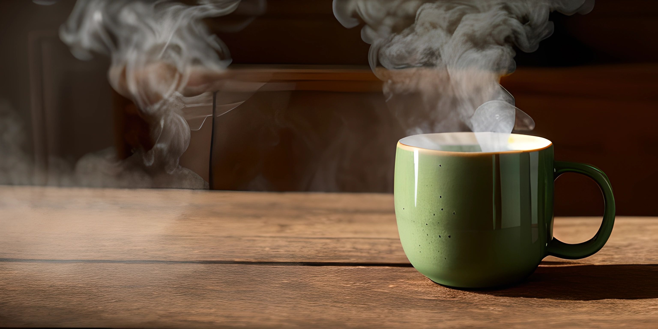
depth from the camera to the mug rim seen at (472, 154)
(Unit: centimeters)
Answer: 37.8cm.
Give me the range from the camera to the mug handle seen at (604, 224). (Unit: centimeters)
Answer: 40.5cm.
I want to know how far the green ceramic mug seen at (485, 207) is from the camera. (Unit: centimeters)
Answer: 38.1cm.
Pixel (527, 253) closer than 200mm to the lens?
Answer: No.
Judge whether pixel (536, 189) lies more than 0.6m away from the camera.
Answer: No.
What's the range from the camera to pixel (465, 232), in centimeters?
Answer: 38.5cm.
